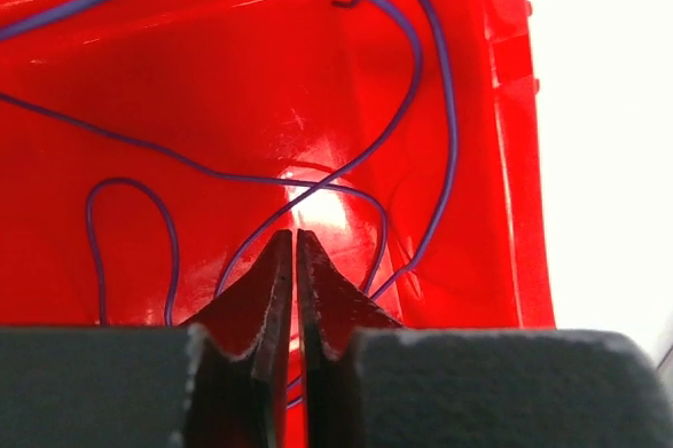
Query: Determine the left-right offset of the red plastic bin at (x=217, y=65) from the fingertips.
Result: Left by 2.5 cm.
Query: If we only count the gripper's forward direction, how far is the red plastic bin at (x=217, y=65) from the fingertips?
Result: 4.1 cm.
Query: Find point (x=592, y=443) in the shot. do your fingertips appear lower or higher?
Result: Higher.
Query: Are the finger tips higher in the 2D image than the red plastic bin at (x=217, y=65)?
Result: No.
